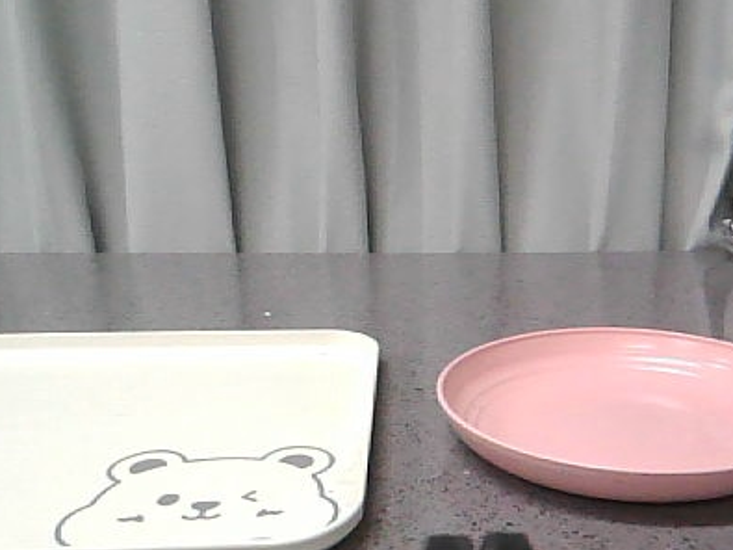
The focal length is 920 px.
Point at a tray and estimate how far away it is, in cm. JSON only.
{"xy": [52, 452], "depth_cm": 45.0}
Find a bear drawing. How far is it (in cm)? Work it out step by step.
Pixel: (167, 498)
Edge pixels: (92, 500), (324, 494)
Size in the image = √((324 − 92)² + (500 − 494)²) = 232 px
True size ≈ 10.1 cm
Distance from the camera = focal length × true size ÷ size in the image = 920 × 10.1 ÷ 232 = 40.1 cm
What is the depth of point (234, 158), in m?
0.86
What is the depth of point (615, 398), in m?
0.51
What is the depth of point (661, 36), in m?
0.83
